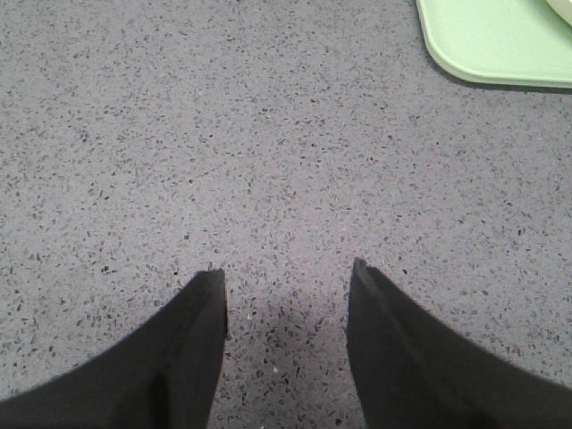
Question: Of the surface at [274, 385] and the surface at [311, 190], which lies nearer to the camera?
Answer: the surface at [274, 385]

